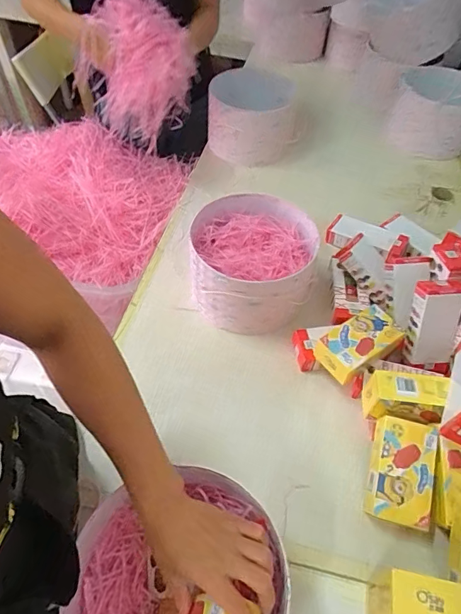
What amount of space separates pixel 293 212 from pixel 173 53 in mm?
441

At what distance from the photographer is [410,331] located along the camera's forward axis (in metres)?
0.71

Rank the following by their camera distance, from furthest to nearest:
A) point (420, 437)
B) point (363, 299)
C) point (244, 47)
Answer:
point (244, 47), point (363, 299), point (420, 437)

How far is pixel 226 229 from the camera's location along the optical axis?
81.2cm

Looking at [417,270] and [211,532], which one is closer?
[211,532]

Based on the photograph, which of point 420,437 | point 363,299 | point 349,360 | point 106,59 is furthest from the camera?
point 106,59

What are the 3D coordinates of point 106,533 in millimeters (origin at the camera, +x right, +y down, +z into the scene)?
(-144, 263, 494)

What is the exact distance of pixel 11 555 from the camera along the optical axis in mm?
373

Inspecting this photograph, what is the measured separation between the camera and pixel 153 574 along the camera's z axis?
494 mm

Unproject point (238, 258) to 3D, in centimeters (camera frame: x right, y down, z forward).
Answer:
(1.4, -8.8, 77.2)

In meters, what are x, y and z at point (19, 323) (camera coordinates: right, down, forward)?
(-0.188, 0.014, 0.379)

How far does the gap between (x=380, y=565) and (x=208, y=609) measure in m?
0.26

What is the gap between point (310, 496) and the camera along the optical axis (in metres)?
0.61

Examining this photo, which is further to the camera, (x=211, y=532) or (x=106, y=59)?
(x=106, y=59)

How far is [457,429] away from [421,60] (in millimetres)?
1169

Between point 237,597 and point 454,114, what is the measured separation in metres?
1.16

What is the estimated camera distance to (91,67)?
3.155 feet

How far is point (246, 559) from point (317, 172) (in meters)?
0.95

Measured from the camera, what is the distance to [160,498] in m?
0.41

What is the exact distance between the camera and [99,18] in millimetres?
862

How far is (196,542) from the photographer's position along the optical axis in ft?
1.34

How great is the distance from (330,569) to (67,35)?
3.740 feet

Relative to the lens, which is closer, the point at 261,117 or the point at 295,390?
the point at 295,390
